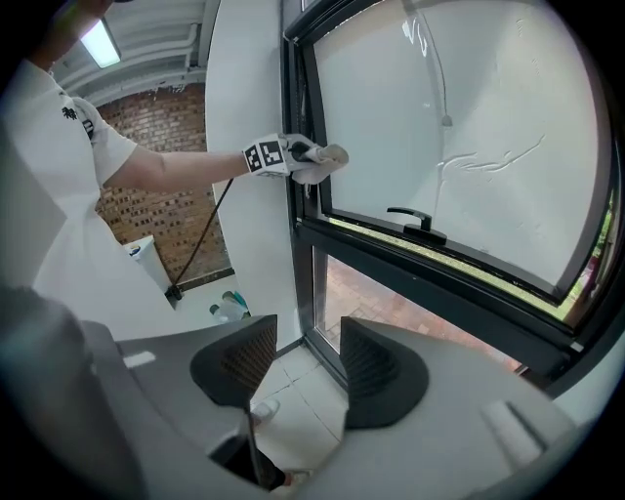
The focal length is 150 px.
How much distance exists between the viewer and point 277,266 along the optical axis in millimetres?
631

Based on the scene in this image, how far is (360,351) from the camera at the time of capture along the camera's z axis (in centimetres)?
7.1

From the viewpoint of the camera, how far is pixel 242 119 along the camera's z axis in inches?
13.92

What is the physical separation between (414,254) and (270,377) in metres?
1.060

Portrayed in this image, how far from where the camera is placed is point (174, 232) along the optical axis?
1.192 metres

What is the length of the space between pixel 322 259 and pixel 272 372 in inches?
32.10

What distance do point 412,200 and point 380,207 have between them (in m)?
0.100

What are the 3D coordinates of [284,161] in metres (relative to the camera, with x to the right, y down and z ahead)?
(-0.060, -0.190, 0.302)

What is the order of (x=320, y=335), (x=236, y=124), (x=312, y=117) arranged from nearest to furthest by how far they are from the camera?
(x=236, y=124) → (x=312, y=117) → (x=320, y=335)

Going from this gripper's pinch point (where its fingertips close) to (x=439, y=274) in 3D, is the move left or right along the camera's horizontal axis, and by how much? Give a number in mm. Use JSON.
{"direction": "right", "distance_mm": 236}

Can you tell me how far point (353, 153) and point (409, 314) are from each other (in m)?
1.416

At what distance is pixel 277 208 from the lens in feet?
1.774

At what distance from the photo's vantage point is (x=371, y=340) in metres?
0.064

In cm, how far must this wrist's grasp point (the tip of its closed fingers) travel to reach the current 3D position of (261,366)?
4.6

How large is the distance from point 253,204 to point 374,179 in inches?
15.76

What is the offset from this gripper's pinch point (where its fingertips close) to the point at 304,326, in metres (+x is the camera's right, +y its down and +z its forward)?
(-0.041, 0.463, 0.767)

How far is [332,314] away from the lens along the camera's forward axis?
1.262 m

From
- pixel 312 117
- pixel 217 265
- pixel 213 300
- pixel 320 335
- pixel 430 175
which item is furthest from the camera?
pixel 217 265

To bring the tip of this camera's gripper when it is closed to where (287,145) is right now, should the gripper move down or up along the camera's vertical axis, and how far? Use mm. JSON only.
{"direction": "up", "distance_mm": 298}

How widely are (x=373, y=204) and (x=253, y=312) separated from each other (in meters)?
0.682

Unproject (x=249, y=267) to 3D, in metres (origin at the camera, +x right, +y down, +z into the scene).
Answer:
(-0.247, 0.084, 0.557)

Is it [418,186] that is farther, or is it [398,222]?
[398,222]

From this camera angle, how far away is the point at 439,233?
0.280 m

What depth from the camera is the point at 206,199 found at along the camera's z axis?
129.2 cm

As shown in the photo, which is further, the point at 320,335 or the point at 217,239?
the point at 217,239

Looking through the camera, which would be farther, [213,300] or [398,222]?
[213,300]

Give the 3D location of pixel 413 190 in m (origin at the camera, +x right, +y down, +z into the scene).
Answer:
(0.255, -0.138, 0.314)
